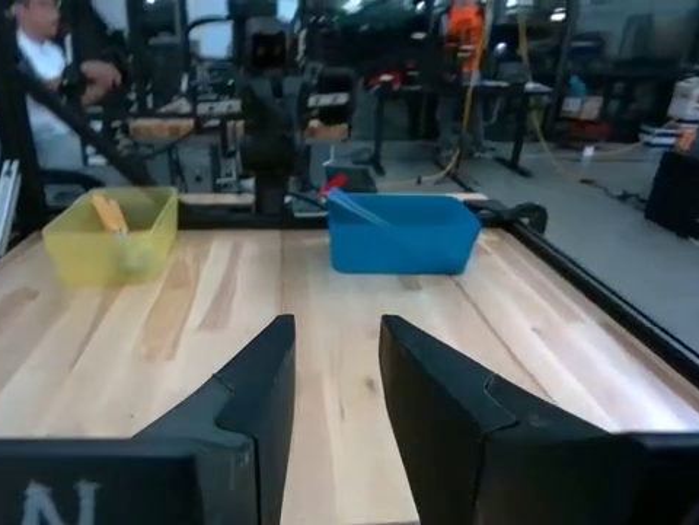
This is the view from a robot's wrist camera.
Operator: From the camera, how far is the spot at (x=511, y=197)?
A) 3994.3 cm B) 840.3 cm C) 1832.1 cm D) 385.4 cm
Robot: D
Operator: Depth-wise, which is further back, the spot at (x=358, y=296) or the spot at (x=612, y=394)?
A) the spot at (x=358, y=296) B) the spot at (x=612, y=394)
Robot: A
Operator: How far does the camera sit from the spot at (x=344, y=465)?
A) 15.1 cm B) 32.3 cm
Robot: B
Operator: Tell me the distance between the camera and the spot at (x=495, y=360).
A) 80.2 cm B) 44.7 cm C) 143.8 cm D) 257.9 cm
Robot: B
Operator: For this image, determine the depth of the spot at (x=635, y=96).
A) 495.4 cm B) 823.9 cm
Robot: A
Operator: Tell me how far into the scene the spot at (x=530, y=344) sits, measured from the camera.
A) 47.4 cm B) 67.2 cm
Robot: A
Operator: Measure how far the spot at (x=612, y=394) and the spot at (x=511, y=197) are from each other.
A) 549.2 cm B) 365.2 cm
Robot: B
